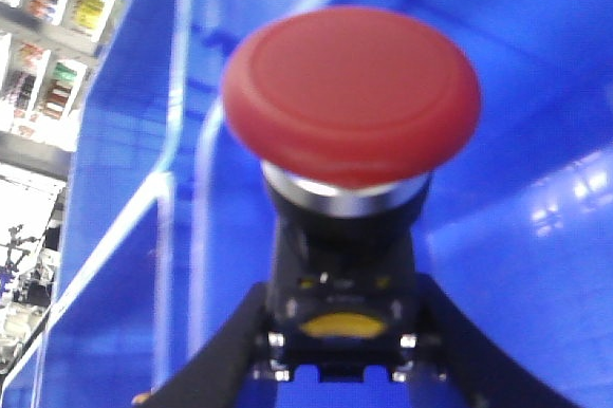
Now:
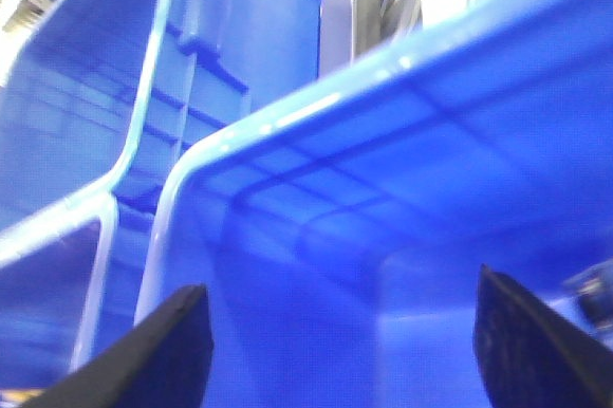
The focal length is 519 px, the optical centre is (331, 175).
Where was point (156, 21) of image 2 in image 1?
[180, 23]
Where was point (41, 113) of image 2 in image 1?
[113, 151]
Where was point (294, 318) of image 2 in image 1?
hidden
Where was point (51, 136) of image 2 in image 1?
[125, 170]
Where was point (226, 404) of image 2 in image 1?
hidden
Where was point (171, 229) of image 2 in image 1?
[214, 179]
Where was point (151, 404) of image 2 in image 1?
on the gripper
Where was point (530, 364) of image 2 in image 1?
on the gripper
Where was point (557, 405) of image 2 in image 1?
on the gripper
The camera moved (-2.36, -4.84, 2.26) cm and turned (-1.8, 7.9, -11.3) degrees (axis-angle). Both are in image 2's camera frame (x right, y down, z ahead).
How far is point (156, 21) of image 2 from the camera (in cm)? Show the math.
In image 1: (180, 23)
Lens distortion: small
Corrected for the turn = (180, 23) rotated by (1.8, -7.9, 11.3) degrees = (134, -38)
Parallax in y = -38 − 21 = -59 px
Pixels from centre = -38 − 175 = -213 px
Depth = (focal length × move down − pixels from centre × move ahead) / parallax = (519 × (-4.84) − (-213) × 2.26) / (-59) = (-2511.96 − (-481.38)) / (-59) = -2030.58 / (-59) = 34.4 cm
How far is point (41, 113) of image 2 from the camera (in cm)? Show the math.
In image 1: (113, 151)
Lens distortion: small
Corrected for the turn = (113, 151) rotated by (1.8, -7.9, 11.3) degrees = (34, 80)
Parallax in y = 80 − 113 = -33 px
Pixels from centre = 80 − 175 = -95 px
Depth = (focal length × move down − pixels from centre × move ahead) / parallax = (519 × (-4.84) − (-95) × 2.26) / (-33) = (-2511.96 − (-214.7)) / (-33) = -2297.26 / (-33) = 69.6 cm
